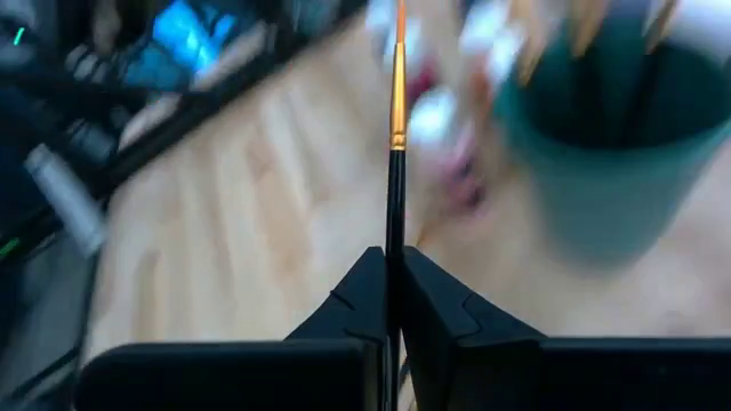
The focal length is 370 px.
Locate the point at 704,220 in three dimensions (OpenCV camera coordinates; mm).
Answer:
(197, 11, 212)

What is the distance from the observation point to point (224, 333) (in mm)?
322

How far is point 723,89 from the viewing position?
0.474 feet

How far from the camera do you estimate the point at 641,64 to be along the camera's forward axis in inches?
6.72

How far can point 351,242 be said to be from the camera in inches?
12.46

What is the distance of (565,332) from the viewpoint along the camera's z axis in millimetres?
212

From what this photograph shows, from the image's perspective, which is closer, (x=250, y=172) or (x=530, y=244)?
(x=530, y=244)

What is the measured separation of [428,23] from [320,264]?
1.047ft

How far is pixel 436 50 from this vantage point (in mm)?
410

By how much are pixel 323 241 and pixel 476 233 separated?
5.21 inches

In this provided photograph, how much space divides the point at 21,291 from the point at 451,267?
622 millimetres

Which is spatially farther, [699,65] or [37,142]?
[37,142]

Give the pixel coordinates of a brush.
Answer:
(396, 171)

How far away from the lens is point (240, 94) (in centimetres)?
54.5

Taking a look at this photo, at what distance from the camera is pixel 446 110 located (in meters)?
0.209

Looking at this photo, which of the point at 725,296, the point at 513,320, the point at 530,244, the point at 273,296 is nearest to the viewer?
the point at 513,320

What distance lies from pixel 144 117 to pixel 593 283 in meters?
0.730

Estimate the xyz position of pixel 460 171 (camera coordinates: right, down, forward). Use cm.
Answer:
(6.1, -1.9, 23.4)
